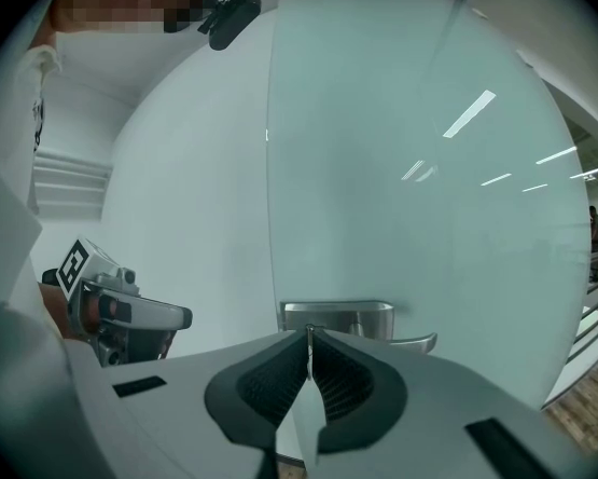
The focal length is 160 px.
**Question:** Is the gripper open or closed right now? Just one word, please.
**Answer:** Closed

**Question:** If I'm looking through this camera, how far away is the point at (226, 204)?
**Answer:** Approximately 13.5 inches.

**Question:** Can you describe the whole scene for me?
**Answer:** A gripper with dark, ribbed fingers is in front of a frosted or tinted glass door with a metal handle and lock plate. A white wall is on the left, along with another metallic device carrying a black-and-white square marker. Ceiling lights reflect in the glass, and a bit of wooden floor shows at the lower right.

**Question:** How far off is the lock plate near (339, 318) from whoever took this picture?
**Answer:** Approximately 8.6 inches.

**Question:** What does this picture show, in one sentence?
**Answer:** It shows a gripper's view of a pale greenish glass door with a silver handle, next to a white wall.

**Question:** In this picture, how far from the camera is the point at (290, 145)?
**Answer:** Approximately 10.8 inches.

**Question:** Farther one, the point at (169, 275) or the point at (413, 133)?
**Answer:** The point at (169, 275).

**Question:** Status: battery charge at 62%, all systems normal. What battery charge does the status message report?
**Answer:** 62%

